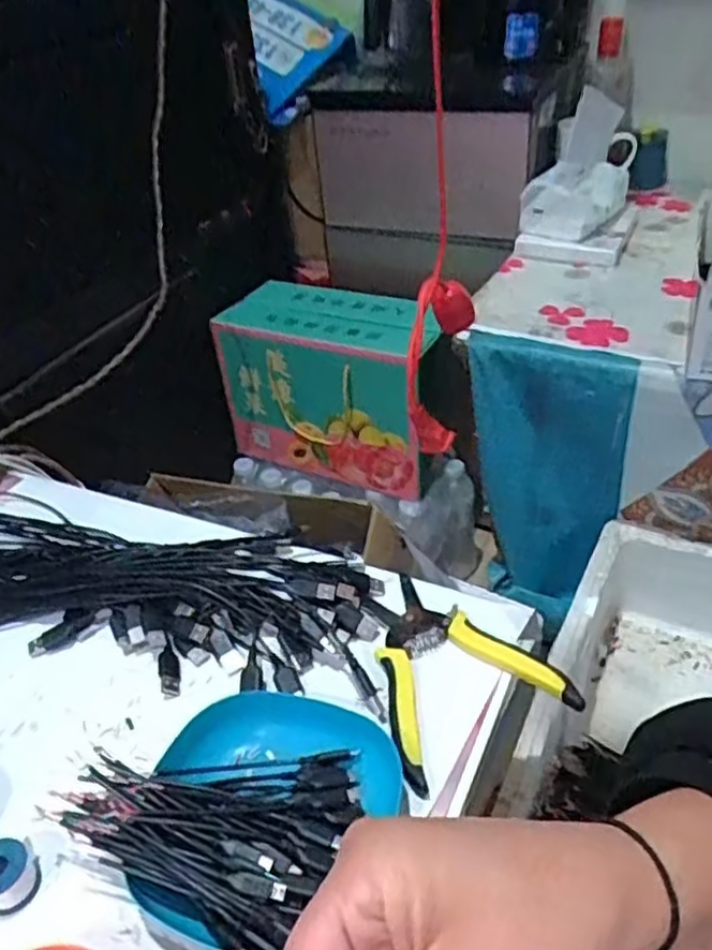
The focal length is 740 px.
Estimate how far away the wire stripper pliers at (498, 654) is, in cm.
49.4
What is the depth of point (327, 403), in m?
1.046
